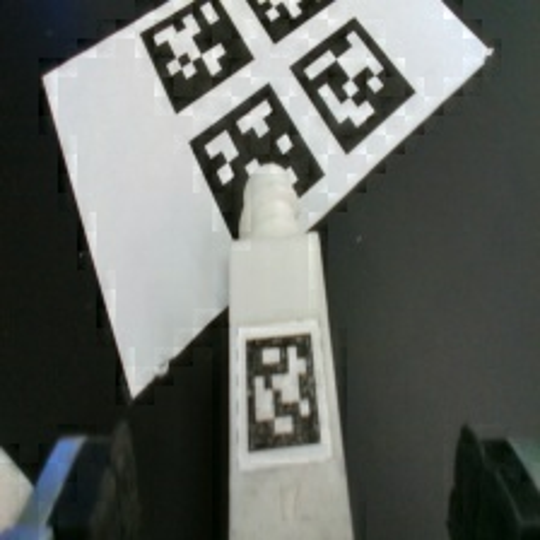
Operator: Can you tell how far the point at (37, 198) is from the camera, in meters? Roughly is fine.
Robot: ~0.17 m
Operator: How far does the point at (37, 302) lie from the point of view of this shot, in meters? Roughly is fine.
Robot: ~0.15 m
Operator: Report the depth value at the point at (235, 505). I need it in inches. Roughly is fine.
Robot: ~4 in
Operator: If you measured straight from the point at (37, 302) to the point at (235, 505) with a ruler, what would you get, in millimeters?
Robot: ~106 mm
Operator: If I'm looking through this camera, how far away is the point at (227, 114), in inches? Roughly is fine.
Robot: ~8 in
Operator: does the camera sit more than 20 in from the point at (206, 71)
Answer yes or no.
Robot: no
